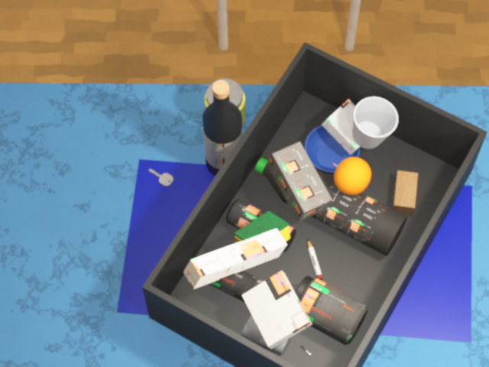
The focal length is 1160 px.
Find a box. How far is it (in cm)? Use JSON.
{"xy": [299, 181], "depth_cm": 220.1}
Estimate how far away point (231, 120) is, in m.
2.187
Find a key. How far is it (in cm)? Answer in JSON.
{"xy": [163, 178], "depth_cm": 236.7}
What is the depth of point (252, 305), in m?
2.148
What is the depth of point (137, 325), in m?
2.236
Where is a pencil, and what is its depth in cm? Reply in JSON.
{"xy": [315, 261], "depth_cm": 227.8}
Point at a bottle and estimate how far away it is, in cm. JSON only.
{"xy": [221, 128], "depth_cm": 219.1}
